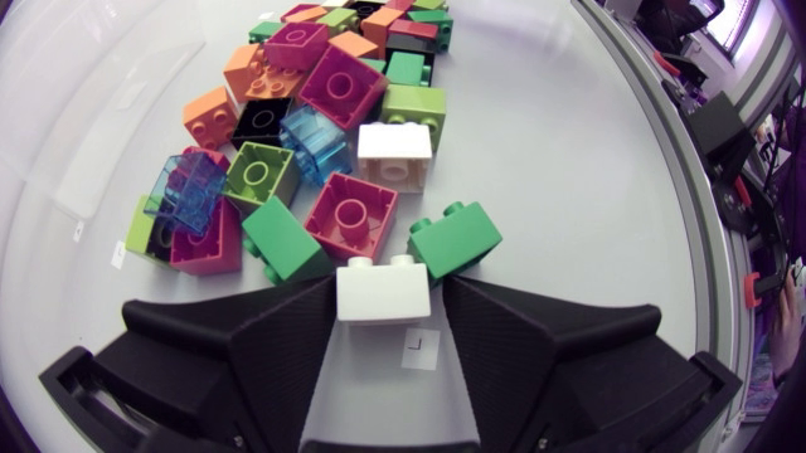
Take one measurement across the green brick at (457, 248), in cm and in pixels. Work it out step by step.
Physical span ≈ 2.1 cm
Edges: (441, 218), (467, 267)
Span in the image = sqrt((467 - 441)^2 + (267 - 218)^2) = 55 px
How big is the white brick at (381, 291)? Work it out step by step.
Physical span ≈ 3.2 cm
Edges: (336, 291), (428, 291)
Span in the image = 428 - 336 = 92 px
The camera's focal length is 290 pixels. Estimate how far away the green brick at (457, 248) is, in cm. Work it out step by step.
Distance = focal length * physical span / span in the image = 290 * 2.1 / 55 = 11.1 cm
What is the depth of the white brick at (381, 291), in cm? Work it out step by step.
Distance = focal length * physical span / span in the image = 290 * 3.2 / 92 = 10.1 cm
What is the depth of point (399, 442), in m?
0.09
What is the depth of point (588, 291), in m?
0.12
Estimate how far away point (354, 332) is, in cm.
11.6
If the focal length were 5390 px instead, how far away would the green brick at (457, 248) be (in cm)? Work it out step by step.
Distance = focal length * physical span / span in the image = 5390 * 2.1 / 55 = 205.8 cm
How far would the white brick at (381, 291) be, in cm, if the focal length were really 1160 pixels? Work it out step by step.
Distance = focal length * physical span / span in the image = 1160 * 3.2 / 92 = 40.3 cm
